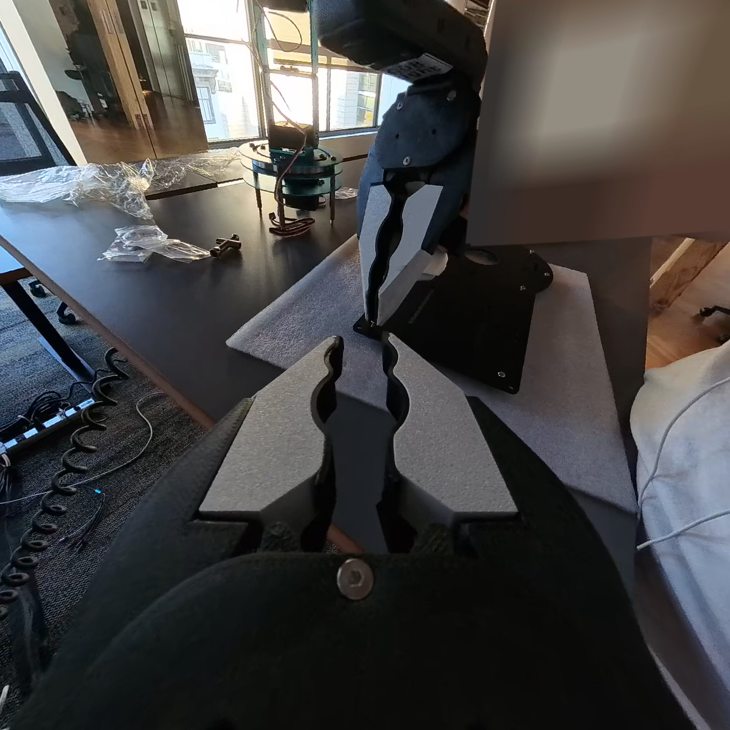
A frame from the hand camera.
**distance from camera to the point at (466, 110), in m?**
~0.18 meters

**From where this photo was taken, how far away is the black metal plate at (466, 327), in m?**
~0.26 meters

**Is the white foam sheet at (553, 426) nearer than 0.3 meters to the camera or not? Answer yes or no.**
yes

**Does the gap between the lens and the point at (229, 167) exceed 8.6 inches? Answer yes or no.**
yes

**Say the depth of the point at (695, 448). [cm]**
~17 centimeters

